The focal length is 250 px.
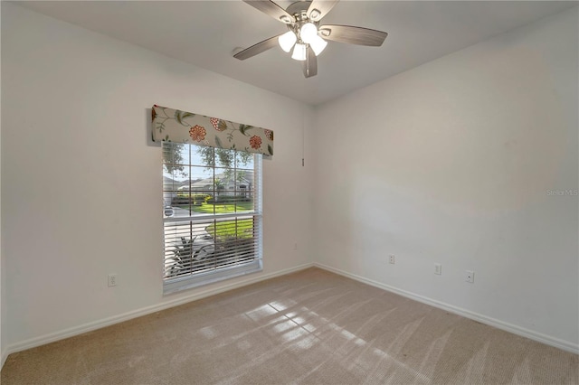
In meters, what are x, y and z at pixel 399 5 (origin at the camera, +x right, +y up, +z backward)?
(0.82, 1.39, -1.86)

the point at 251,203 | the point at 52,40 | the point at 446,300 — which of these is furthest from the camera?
the point at 251,203

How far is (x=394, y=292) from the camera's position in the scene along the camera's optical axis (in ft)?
9.78

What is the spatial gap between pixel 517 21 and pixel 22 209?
4203mm

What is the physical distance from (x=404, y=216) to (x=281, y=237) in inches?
64.6

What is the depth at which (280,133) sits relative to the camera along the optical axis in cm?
356

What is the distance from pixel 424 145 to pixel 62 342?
3786mm

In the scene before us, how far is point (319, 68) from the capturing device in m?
2.77

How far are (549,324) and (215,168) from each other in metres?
3.40

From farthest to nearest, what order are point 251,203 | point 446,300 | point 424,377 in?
1. point 251,203
2. point 446,300
3. point 424,377

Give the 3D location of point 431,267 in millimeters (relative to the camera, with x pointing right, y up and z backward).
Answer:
(1532, -812, -2695)

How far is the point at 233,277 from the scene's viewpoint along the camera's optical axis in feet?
10.2

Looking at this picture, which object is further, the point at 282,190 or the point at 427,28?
the point at 282,190

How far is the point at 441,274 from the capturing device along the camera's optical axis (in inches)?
103

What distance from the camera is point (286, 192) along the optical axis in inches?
143

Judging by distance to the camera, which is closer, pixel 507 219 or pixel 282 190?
pixel 507 219

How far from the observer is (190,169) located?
279 centimetres

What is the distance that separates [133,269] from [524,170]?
143 inches

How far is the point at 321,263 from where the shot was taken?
12.8 feet

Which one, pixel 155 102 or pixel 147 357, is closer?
pixel 147 357

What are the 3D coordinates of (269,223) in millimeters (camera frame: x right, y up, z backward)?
(-280, -429, -3447)

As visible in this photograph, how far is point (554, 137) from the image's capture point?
199cm

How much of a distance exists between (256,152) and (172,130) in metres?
1.04
